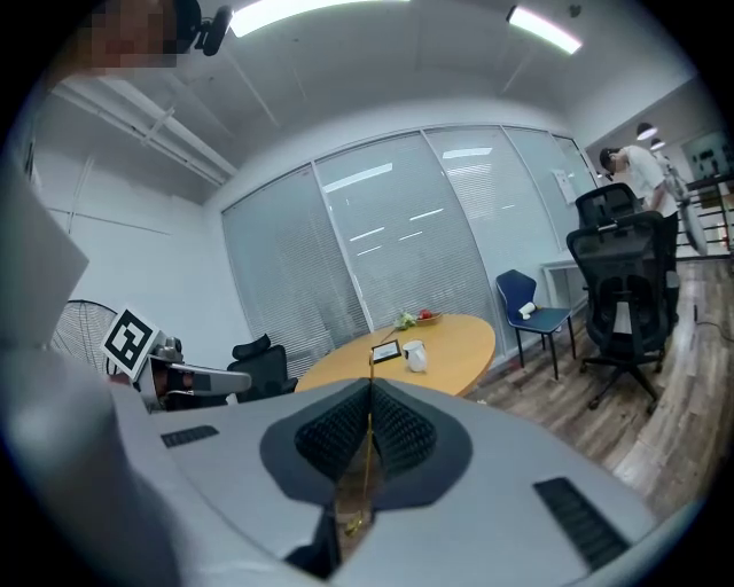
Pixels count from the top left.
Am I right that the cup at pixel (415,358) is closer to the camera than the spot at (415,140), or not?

Yes

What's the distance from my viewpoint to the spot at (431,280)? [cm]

134.2 centimetres or so.

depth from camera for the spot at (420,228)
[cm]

About 132.9 centimetres from the camera.

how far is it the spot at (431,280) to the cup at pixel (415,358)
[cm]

~93.2 centimetres

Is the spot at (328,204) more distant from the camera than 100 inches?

No

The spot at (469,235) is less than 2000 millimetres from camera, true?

Yes

